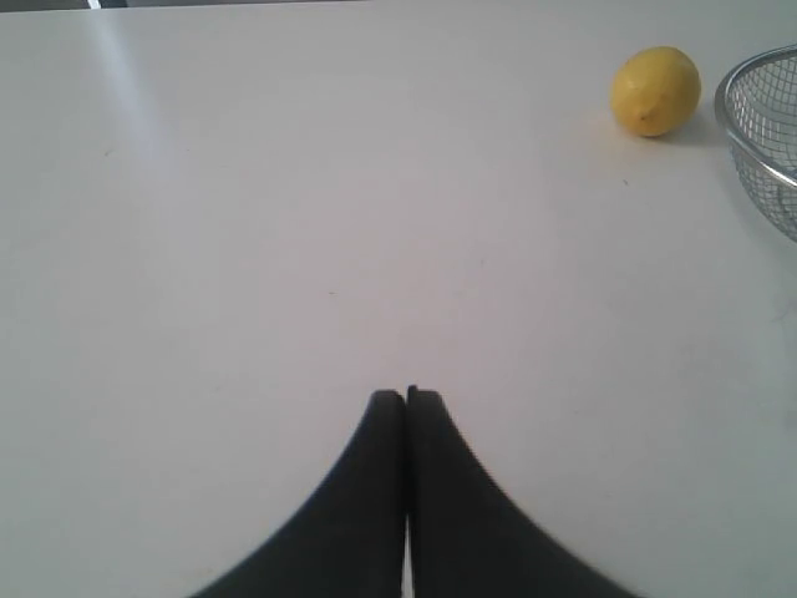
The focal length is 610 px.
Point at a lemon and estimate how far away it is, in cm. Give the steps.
Location: (656, 90)
Opposite edges: (640, 51), (670, 132)
Apparent size = √((670 − 640)² + (132 − 51)²) = 86 px
Real size ≈ 5.4 cm
Distance from the camera = focal length × real size / apparent size = 610 × 5.4 / 86 = 38.3 cm
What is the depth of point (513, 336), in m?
0.289
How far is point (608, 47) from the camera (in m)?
0.532
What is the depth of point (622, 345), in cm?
28.4
